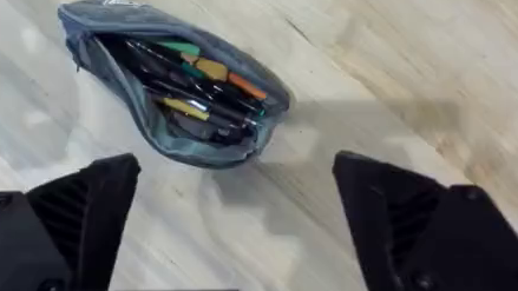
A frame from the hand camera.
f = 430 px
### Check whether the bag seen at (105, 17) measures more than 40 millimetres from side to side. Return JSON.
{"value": true}

